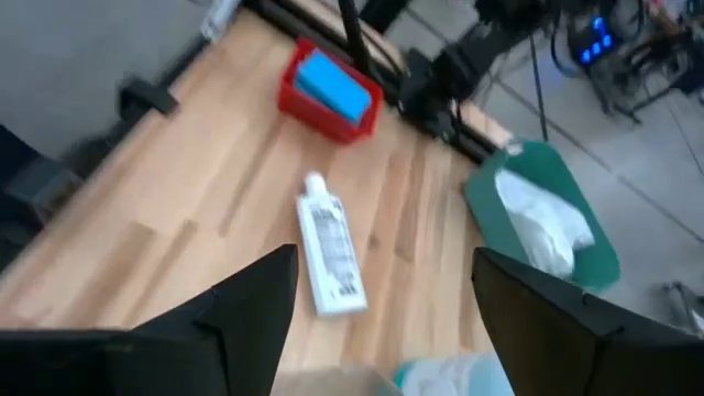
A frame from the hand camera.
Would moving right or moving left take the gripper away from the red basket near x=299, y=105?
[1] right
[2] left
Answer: 1
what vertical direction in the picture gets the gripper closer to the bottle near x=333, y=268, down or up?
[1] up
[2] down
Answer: 2
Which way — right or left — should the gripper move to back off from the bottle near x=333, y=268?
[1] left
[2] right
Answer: 2
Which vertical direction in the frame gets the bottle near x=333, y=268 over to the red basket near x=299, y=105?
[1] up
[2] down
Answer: 1
